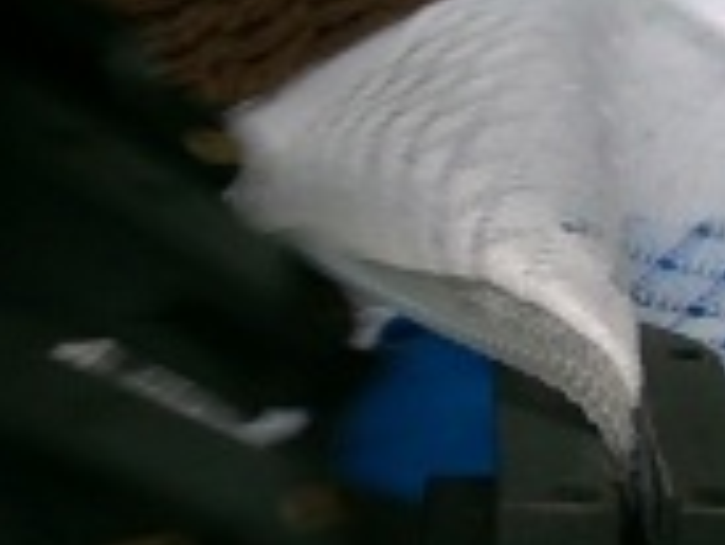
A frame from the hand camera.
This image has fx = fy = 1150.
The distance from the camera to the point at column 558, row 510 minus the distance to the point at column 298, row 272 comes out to -37 mm.
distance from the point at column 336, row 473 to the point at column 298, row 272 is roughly 27 mm
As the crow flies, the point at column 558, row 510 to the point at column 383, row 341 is 49 mm.
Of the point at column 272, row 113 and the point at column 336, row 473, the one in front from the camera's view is the point at column 336, row 473.
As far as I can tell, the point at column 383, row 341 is 129 mm from the camera.
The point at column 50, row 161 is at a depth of 115 mm.
